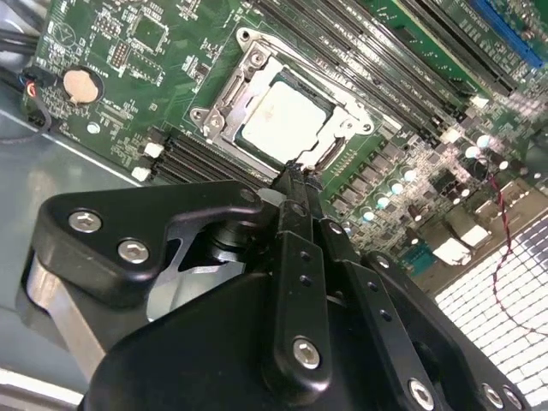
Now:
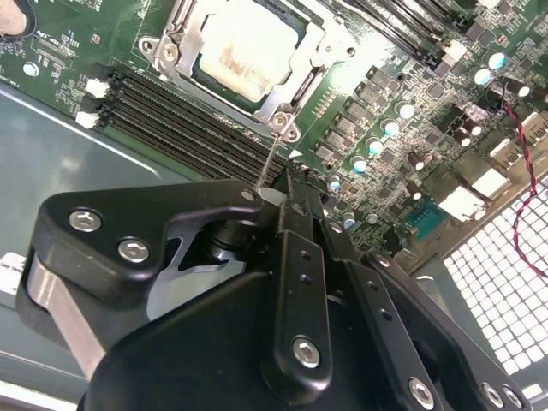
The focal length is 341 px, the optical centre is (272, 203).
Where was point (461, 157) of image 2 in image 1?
[452, 210]
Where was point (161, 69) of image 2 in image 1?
[207, 134]
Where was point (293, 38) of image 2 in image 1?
[322, 117]
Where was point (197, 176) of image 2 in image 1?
hidden
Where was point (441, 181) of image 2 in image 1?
[434, 228]
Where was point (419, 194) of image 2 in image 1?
[416, 240]
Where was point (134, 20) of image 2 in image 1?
[189, 94]
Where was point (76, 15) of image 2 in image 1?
[139, 88]
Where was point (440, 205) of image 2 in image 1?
[434, 252]
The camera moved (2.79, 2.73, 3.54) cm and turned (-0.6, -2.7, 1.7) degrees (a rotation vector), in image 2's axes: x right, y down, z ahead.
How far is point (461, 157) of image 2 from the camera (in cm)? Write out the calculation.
Match in image 1: (452, 210)
Lens distortion: small
With the camera's turn undone = (452, 210) rotated by (0.6, 2.7, -1.7) degrees = (473, 201)
Parallax in y = 201 - 157 = 44 px
Pixels from centre = 201 - 203 = -2 px
Depth = (focal length * move down - pixels from centre * move ahead) / parallax = (341 * 2.73 - (-2) * 3.54) / 44 = (930.93 - (-7.08)) / 44 = 938.01 / 44 = 21.3 cm
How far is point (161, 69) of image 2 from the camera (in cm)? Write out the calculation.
Match in image 1: (207, 134)
Lens distortion: small
With the camera's turn undone = (207, 134) rotated by (0.6, 2.7, -1.7) degrees = (221, 133)
Parallax in y = 133 - 69 = 64 px
Pixels from centre = 133 - 203 = -70 px
Depth = (focal length * move down - pixels from centre * move ahead) / parallax = (341 * 2.73 - (-70) * 3.54) / 64 = (930.93 - (-247.8)) / 64 = 1178.73 / 64 = 18.4 cm
